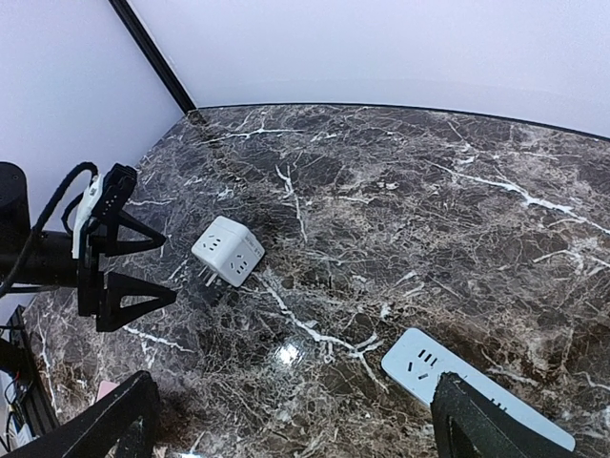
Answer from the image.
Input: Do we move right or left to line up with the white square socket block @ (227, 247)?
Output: left
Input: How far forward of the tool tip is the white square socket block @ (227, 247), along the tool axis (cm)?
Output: 24.7
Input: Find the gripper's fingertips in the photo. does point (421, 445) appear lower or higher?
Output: lower
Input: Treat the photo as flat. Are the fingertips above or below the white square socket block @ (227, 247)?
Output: below
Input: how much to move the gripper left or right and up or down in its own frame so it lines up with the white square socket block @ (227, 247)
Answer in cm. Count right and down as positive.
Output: (-7.6, 8.2)
